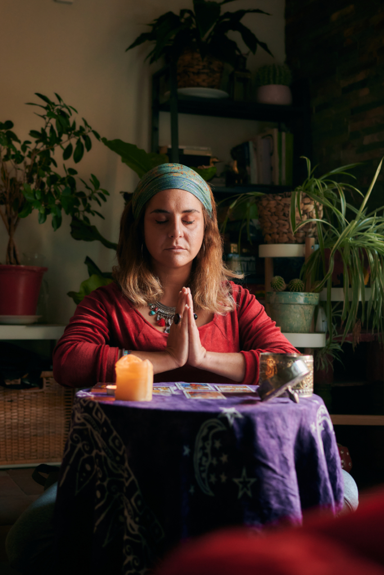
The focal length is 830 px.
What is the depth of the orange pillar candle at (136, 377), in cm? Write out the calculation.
Opposite edges: (133, 354), (133, 400)
Physical size: about 8.4 cm
Apparent size = 400 - 354 = 46 px
Distance from the camera = focal length * physical size / apparent size = 830 * 8.4 / 46 = 151.6 cm
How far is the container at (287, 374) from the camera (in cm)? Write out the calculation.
Opposite edges: (259, 369), (311, 369)
Physical size: about 9.7 cm
Apparent size = 311 - 259 = 52 px
Distance from the camera = focal length * physical size / apparent size = 830 * 9.7 / 52 = 154.8 cm
